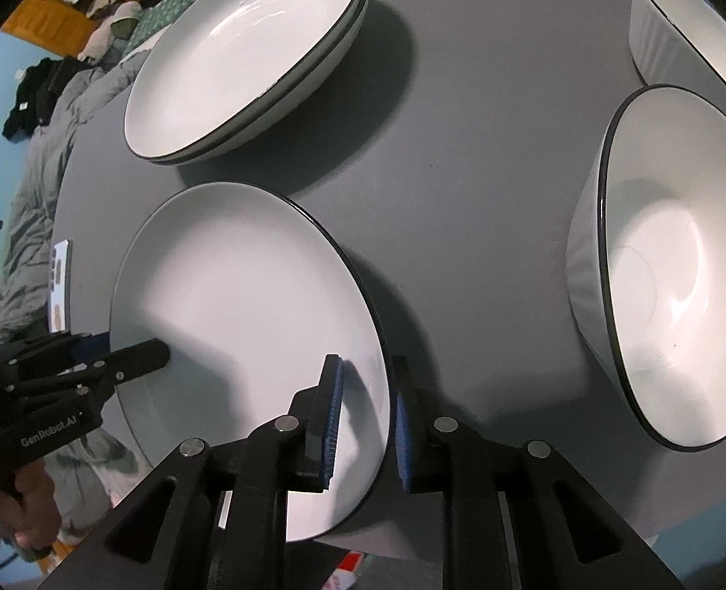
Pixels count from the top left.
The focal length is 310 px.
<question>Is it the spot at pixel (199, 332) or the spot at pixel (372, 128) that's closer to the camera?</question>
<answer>The spot at pixel (372, 128).</answer>
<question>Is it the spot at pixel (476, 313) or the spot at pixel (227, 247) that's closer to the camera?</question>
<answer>The spot at pixel (476, 313).</answer>
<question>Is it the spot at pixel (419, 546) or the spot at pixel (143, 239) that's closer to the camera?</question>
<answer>The spot at pixel (419, 546).</answer>
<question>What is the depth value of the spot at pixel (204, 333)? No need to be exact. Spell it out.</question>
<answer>Fourteen centimetres.</answer>
